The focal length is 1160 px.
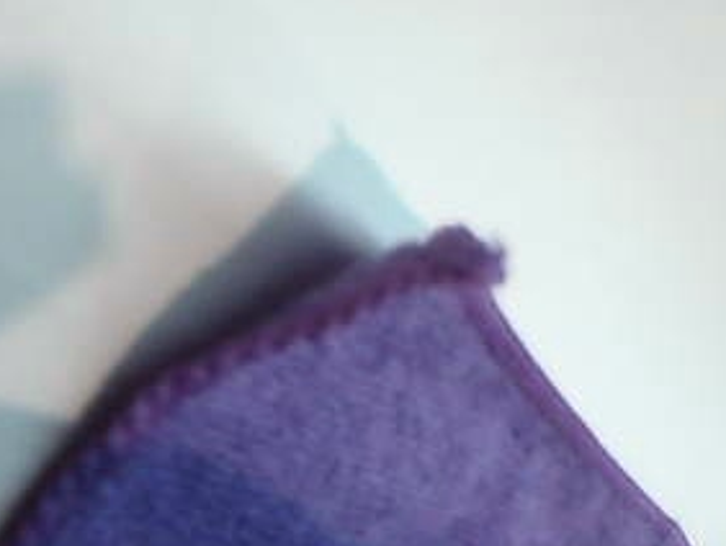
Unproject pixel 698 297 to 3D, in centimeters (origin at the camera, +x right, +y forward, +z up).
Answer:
(6.8, 23.1, -0.5)

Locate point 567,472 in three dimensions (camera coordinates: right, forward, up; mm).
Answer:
(36, 204, -36)

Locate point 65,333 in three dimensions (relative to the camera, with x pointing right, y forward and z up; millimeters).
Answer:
(-28, 118, -6)

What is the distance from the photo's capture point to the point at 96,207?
0.383 ft

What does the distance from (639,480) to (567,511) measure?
38mm

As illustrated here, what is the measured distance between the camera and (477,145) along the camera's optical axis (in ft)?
0.518

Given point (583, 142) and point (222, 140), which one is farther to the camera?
point (583, 142)

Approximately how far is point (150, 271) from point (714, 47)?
119mm

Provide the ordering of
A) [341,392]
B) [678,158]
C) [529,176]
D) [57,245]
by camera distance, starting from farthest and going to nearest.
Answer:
[678,158] → [529,176] → [341,392] → [57,245]

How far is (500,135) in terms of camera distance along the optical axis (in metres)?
0.161

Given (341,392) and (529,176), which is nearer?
(341,392)

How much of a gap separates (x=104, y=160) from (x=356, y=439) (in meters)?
0.055

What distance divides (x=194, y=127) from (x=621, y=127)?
8.6 cm

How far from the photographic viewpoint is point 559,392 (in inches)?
7.50

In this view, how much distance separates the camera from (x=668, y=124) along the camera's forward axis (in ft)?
0.643

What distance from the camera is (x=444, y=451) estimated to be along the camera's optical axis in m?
0.171

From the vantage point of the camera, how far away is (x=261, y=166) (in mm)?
130

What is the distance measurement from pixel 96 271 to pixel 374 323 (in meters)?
0.040

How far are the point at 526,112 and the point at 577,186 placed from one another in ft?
0.071

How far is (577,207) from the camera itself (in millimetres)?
183

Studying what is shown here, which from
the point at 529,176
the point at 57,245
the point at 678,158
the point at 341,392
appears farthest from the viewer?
the point at 678,158

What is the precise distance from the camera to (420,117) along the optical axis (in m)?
0.147

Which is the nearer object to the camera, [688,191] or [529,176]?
[529,176]
